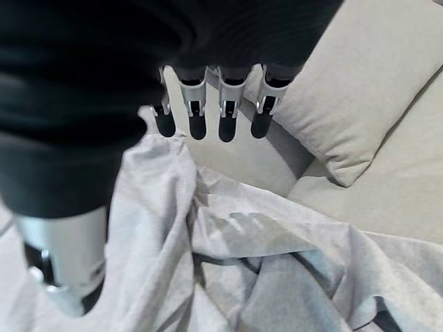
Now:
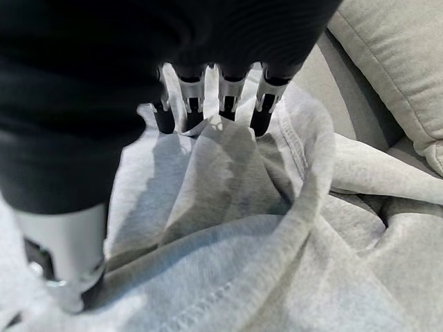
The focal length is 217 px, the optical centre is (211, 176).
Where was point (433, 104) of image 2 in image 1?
[317, 135]
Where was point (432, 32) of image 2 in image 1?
[298, 83]
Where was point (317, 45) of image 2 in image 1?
hidden
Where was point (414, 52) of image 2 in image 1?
[290, 100]
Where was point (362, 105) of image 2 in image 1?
[278, 133]
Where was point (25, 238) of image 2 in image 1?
on the gripper
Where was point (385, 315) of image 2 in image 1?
out of view
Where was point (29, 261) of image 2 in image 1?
on the gripper
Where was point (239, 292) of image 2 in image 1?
out of view
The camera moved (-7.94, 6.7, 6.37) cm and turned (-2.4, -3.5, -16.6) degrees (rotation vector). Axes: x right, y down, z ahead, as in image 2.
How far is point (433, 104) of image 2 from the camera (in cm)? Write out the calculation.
Match in image 1: (317, 135)
Lens distortion: small
With the camera's turn undone = (317, 135) rotated by (2.4, 3.5, 16.6) degrees = (344, 159)
Disparity in x = 344 - 433 = -89 px
Pixels from centre = 344 - 211 = 133 px
Depth = (focal length * move right - pixels from centre * move ahead) / disparity = (217 * (-7.94) - 133 * 6.37) / (-89) = (-1722.98 - 847.21) / (-89) = -2570.19 / (-89) = 28.9 cm
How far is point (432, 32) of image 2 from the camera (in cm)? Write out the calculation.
Match in image 1: (298, 83)
Lens distortion: too large to triangulate
Depth by eye: about 25.8 cm
